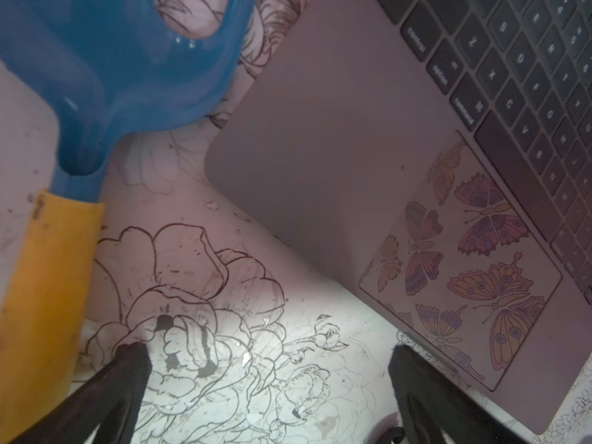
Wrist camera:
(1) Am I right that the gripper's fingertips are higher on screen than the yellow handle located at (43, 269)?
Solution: No.
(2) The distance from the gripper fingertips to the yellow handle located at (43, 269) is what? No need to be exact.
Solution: I estimate 0.08 m.
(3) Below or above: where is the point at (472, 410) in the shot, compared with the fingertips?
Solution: The point at (472, 410) appears below the fingertips in the shot.
